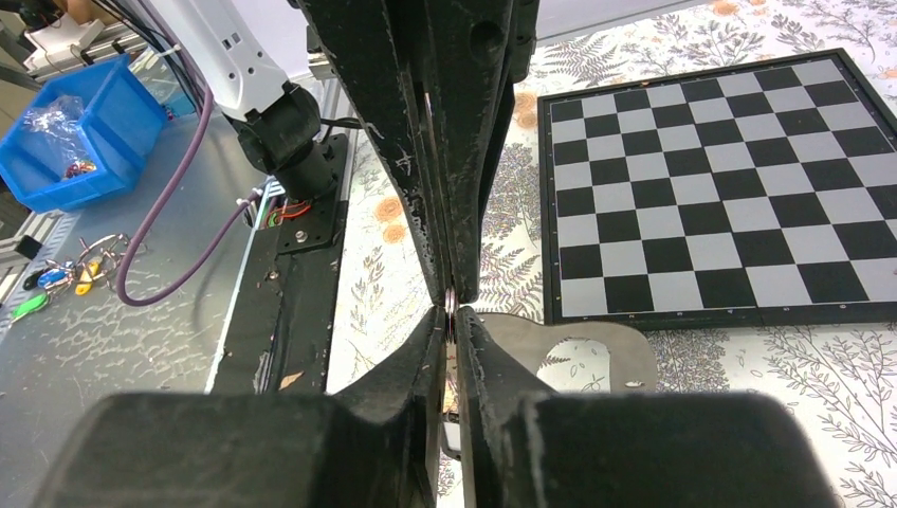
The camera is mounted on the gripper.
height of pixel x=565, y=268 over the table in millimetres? Around 21 mm.
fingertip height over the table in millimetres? Around 237 mm.
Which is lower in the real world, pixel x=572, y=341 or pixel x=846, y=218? Pixel x=572, y=341.
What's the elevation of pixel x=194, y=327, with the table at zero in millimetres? Around 0 mm.
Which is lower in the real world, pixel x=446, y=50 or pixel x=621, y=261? Pixel x=621, y=261.
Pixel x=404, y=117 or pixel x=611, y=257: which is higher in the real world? Pixel x=404, y=117.
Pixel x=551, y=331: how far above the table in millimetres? Around 16 mm.
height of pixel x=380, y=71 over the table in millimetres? Around 309 mm.
